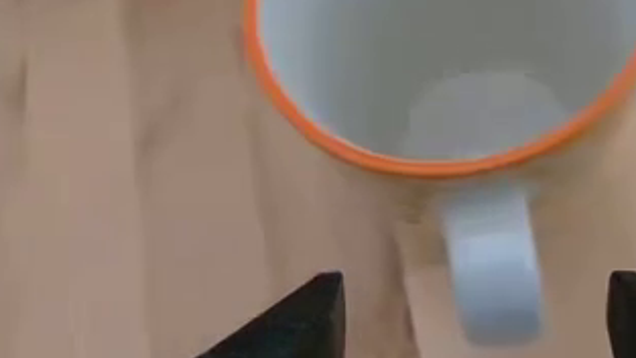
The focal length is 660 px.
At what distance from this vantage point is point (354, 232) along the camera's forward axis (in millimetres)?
233

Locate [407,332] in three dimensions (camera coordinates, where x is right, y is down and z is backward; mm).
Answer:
(30, 51, -216)

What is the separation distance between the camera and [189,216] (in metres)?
0.26

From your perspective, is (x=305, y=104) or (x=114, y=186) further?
(x=114, y=186)

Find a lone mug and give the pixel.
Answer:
(458,7)

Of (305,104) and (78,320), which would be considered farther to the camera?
(78,320)

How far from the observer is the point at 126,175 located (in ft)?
0.89

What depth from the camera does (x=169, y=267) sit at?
25.2 centimetres

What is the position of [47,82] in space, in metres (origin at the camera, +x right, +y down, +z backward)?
(-0.112, -0.041, -0.299)

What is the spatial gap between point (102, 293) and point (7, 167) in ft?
0.24

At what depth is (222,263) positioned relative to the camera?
24.5cm

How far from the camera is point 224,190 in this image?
0.26m

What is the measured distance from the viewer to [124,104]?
282 mm

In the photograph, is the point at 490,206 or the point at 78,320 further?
the point at 78,320

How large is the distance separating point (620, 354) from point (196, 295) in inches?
6.92

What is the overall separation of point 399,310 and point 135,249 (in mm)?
104

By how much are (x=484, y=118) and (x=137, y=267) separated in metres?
0.14

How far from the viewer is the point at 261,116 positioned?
26.0 centimetres
